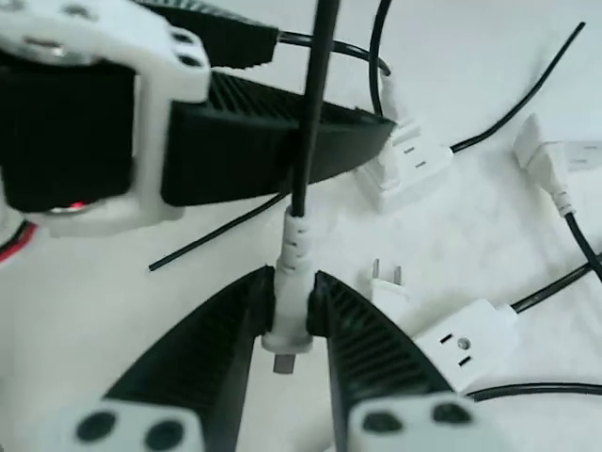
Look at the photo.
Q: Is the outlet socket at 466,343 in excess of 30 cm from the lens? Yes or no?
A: no
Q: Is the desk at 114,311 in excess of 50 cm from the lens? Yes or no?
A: no
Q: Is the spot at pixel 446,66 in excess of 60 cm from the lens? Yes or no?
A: no
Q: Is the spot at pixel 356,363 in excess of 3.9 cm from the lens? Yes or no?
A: yes
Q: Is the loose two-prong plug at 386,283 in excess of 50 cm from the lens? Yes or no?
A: no
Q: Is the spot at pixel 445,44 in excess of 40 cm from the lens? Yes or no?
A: no
